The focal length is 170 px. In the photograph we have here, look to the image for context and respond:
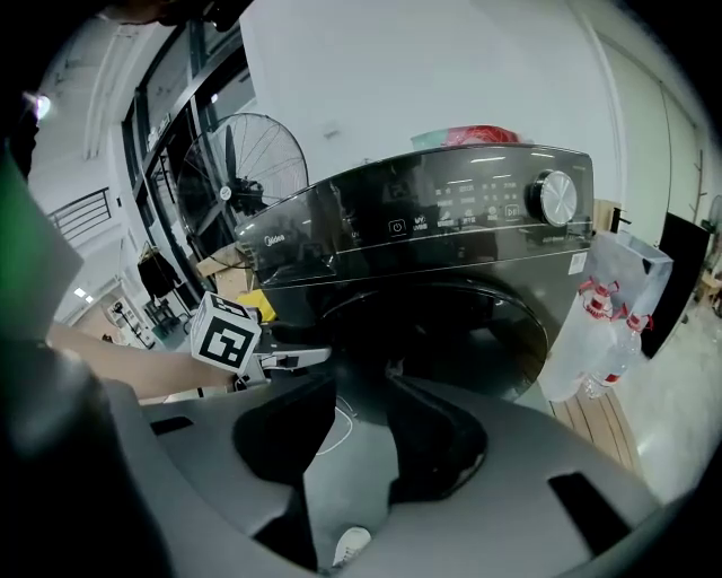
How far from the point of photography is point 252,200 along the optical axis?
0.675 metres

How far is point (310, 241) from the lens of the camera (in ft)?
0.737

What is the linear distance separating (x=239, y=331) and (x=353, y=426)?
744mm

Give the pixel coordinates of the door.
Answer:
(451, 329)

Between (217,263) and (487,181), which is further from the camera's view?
(217,263)

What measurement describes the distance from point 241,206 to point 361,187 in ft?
2.680

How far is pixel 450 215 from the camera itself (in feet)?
0.535

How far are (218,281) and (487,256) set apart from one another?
166.8 centimetres

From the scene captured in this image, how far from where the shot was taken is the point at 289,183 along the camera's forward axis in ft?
2.134

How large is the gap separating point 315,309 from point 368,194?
20.5cm

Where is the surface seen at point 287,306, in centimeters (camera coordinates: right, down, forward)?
(-14.8, 3.1, 32.0)

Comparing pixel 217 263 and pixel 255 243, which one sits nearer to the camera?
pixel 255 243

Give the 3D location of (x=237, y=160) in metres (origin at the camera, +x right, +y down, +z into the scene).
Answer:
(-0.575, -0.601, 0.569)

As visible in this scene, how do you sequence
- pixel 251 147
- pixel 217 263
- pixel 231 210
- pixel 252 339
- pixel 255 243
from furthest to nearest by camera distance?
pixel 217 263, pixel 231 210, pixel 251 147, pixel 255 243, pixel 252 339

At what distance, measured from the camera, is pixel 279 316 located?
13.85 inches

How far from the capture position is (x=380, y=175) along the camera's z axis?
161mm

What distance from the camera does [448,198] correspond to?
6.11 inches

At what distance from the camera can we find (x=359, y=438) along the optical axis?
0.603m
